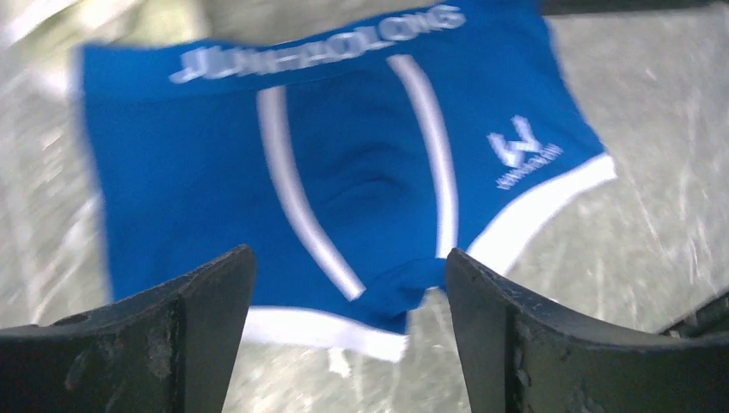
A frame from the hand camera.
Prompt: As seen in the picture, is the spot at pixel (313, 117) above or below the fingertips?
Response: above

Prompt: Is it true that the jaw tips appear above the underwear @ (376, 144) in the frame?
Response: no

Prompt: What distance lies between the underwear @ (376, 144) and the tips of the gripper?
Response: 5 inches

